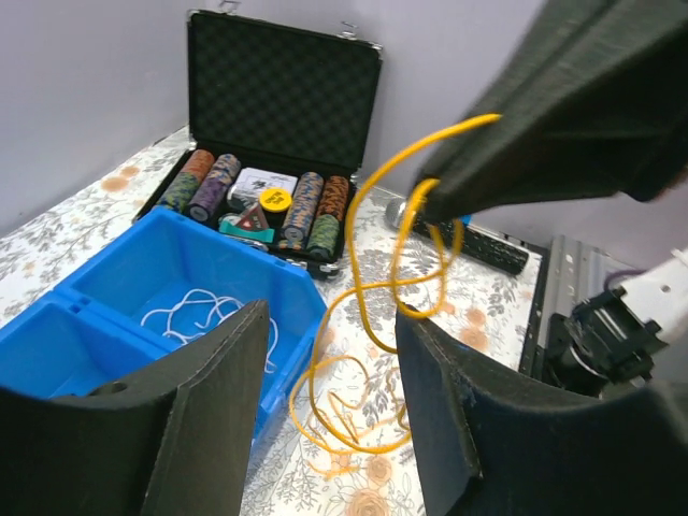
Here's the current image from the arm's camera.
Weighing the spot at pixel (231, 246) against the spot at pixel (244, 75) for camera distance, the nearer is the spot at pixel (231, 246).
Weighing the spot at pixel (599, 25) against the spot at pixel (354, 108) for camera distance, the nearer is the spot at pixel (599, 25).
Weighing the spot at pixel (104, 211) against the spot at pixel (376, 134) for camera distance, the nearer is the spot at pixel (104, 211).
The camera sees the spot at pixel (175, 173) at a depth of 0.674 m.
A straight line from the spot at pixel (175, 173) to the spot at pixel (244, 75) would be 0.189 m long.
